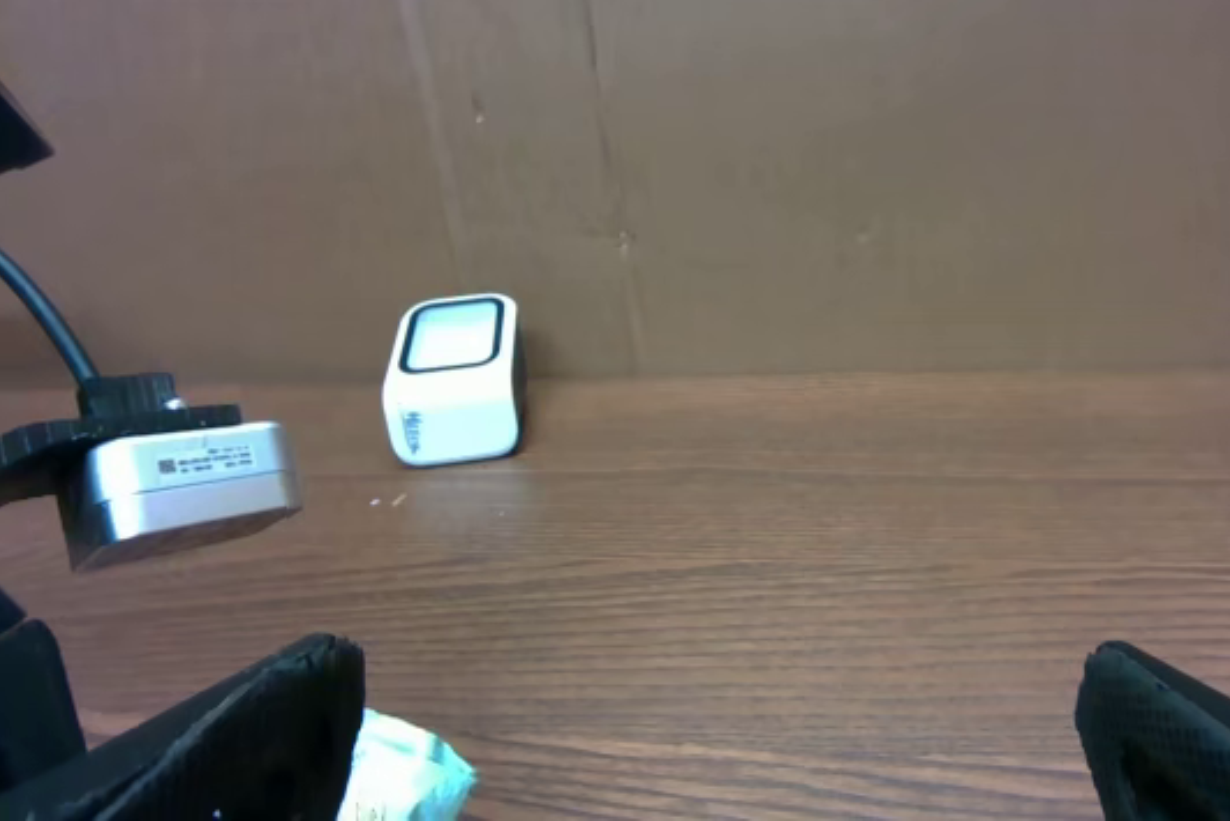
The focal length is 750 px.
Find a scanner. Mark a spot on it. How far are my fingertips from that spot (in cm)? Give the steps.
Where the fingertips would meet: at (722, 677), depth ≈ 9.5 cm
Scanner: at (456, 375), depth ≈ 51.8 cm
Forward = object depth - fingertip depth = 51.8 - 9.5 = 42.3 cm
Right of the fingertips ≈ -18.5 cm
Down from the fingertips ≈ -5.3 cm
Distance = √(forward² + right² + down²) = √(42.3² + (-18.5)² + (-5.3)²) = 46.5 cm
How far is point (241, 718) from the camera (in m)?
0.073
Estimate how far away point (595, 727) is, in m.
0.317
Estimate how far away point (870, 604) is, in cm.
37.3
